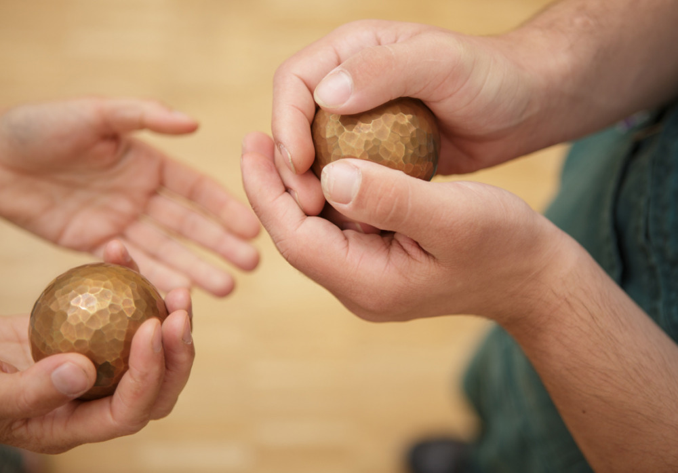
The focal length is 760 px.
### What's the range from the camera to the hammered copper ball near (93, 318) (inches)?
Its depth is about 14.5 inches.

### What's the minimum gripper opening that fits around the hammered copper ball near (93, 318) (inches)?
roughly 2.6 inches

